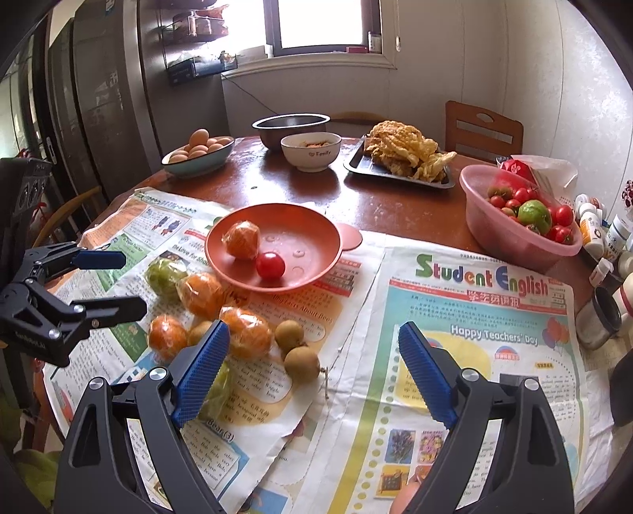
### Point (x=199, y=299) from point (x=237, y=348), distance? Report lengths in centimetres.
5.9 cm

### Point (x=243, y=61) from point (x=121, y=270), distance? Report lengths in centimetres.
127.4 cm

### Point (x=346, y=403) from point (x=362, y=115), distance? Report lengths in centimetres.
123.3 cm

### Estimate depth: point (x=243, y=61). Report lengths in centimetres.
93.1 cm

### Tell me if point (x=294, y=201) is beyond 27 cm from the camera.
yes

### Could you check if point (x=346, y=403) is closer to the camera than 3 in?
no

